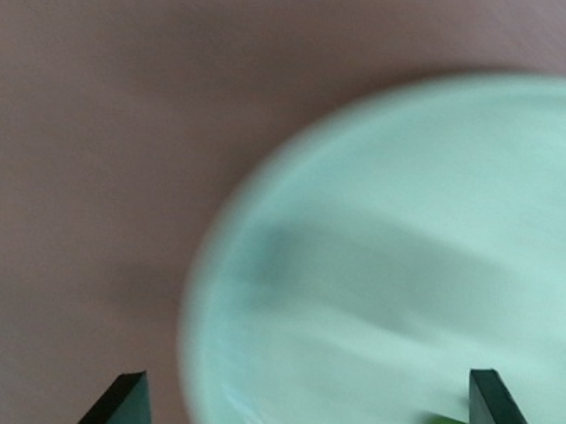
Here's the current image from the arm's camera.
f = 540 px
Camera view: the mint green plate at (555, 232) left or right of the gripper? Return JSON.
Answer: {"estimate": "right"}
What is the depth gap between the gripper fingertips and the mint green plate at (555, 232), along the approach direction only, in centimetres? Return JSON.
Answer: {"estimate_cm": 1.3}
